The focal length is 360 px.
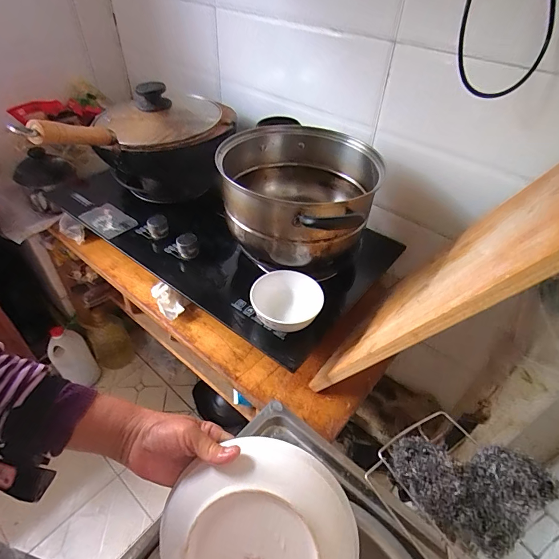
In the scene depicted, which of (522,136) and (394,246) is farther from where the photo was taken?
(394,246)

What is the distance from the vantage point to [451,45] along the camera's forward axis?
1.715 feet

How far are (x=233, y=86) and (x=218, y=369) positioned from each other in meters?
0.66

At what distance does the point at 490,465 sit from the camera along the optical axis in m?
0.35

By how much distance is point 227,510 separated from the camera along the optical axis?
351 mm

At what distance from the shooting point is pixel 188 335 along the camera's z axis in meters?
0.69

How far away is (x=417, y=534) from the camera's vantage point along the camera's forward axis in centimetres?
44.4

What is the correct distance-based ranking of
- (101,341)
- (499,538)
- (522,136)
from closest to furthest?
(499,538) → (522,136) → (101,341)

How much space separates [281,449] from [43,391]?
0.25 meters

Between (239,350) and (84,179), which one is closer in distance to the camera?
(239,350)

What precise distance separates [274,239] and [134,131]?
0.47 metres

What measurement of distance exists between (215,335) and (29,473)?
371 mm

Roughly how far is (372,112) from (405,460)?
70.6cm

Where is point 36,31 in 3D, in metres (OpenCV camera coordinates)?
(-0.623, -0.636, 0.935)

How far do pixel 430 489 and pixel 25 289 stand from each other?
1.48 meters

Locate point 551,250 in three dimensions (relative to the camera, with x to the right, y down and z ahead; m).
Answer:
(0.213, -0.023, 0.285)

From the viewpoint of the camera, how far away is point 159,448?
1.184 ft

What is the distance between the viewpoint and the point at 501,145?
55.7 centimetres

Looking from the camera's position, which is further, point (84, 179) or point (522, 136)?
point (84, 179)

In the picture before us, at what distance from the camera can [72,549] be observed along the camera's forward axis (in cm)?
99.8

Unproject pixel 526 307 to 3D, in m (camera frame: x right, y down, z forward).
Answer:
(0.328, 0.037, 0.485)

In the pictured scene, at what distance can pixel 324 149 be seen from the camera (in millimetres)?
679

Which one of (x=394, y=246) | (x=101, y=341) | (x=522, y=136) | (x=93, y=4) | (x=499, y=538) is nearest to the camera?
(x=499, y=538)
